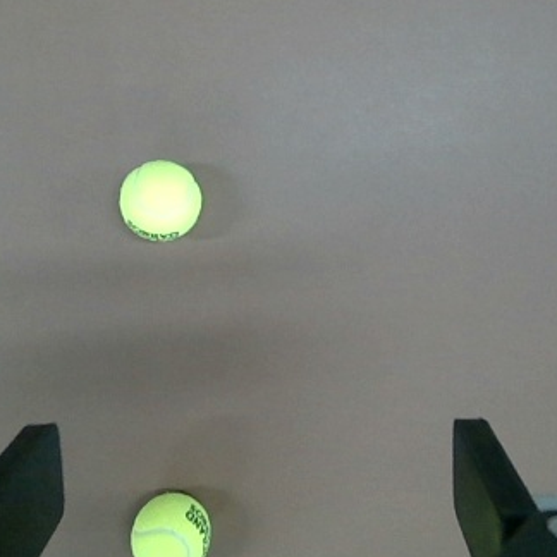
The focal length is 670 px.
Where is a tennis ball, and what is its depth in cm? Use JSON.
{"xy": [162, 195], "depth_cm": 53.5}
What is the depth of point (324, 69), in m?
0.591
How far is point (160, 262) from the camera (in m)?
0.594
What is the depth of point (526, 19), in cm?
59.2
